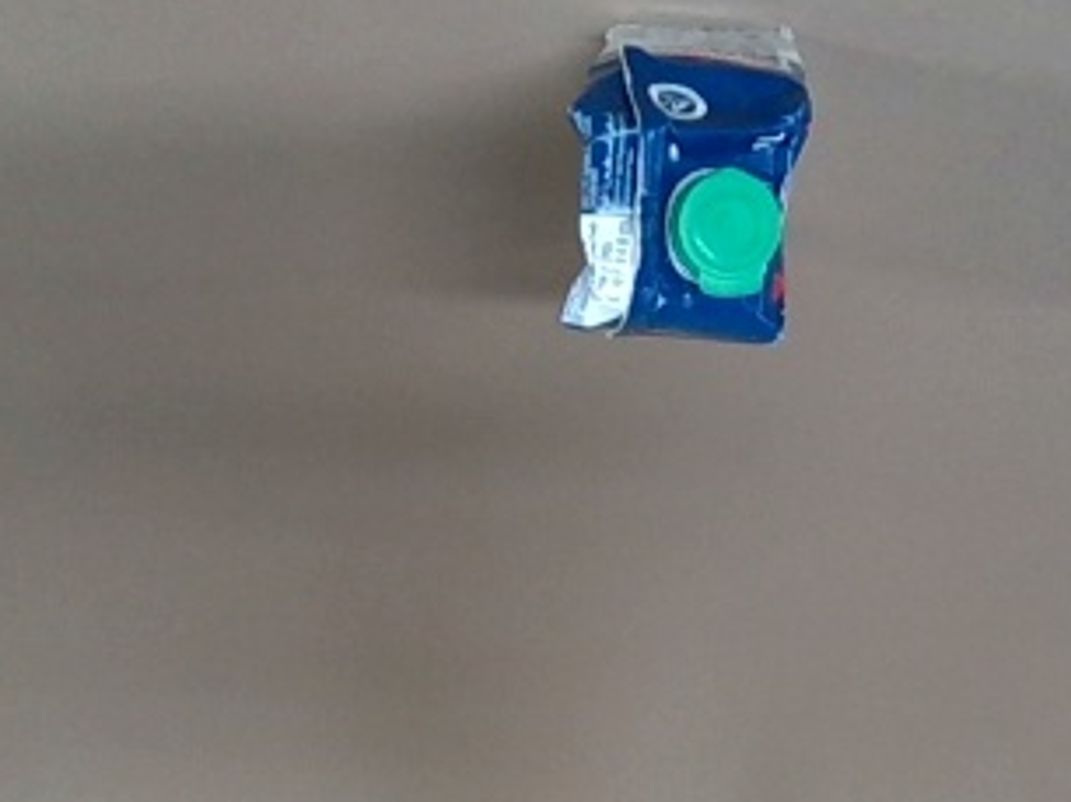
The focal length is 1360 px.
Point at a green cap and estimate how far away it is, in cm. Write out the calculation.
Position in the image: (729, 218)
Endpoints: (726, 169), (726, 295)
Apparent size = 295 - 169 = 126 px
Actual size ≈ 3.5 cm
Depth = focal length × actual size / apparent size = 1360 × 3.5 / 126 = 37.8 cm
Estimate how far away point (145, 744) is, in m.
0.71
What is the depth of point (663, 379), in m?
0.61
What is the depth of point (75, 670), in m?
0.69
